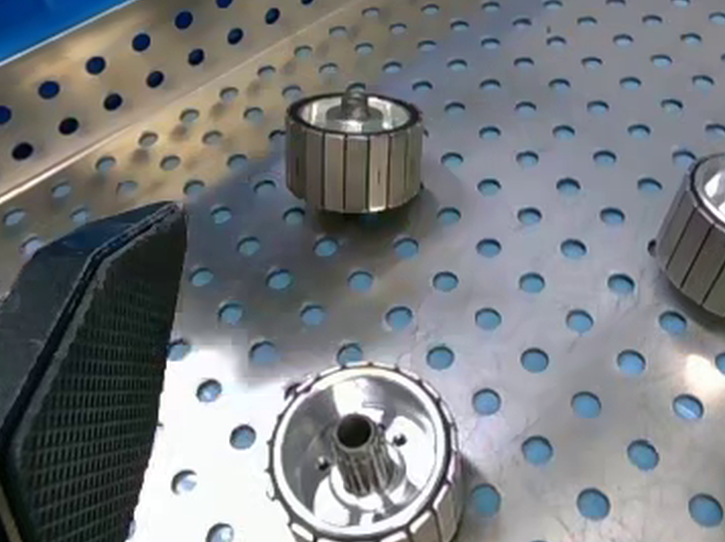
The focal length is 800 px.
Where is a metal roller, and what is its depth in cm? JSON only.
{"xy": [352, 141], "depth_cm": 19.2}
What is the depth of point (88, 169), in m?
0.240
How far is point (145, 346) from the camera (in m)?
0.083
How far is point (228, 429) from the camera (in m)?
0.177
